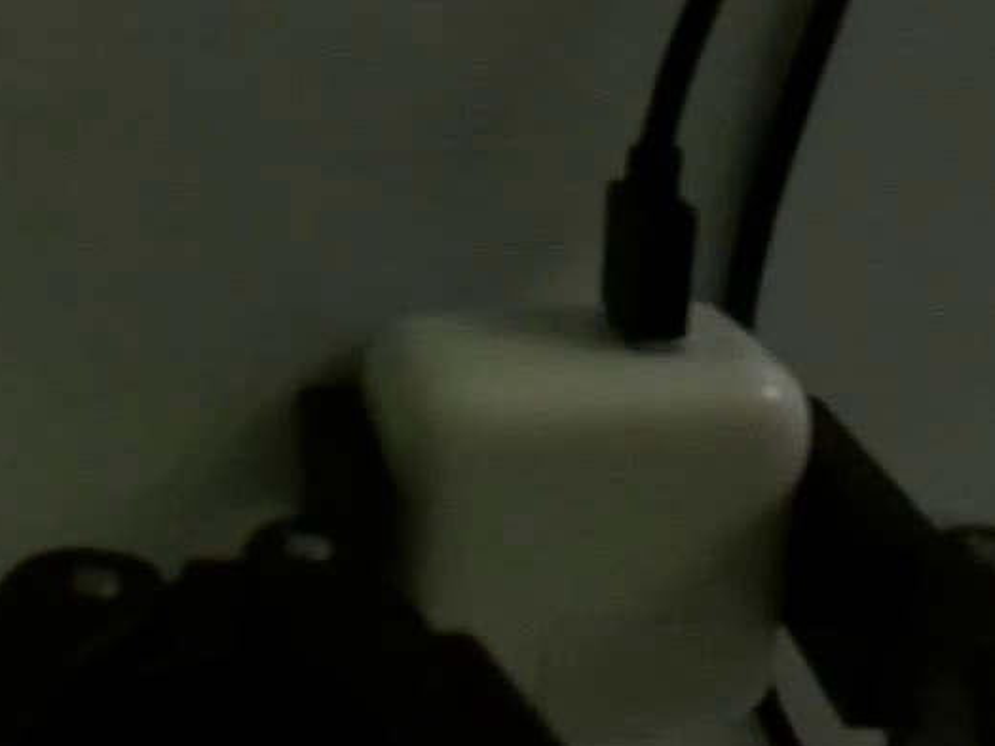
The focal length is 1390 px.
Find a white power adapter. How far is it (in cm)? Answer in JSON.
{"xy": [593, 507], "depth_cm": 14.1}
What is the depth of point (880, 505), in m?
0.138
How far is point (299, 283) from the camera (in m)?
0.161
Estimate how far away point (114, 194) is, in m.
0.154
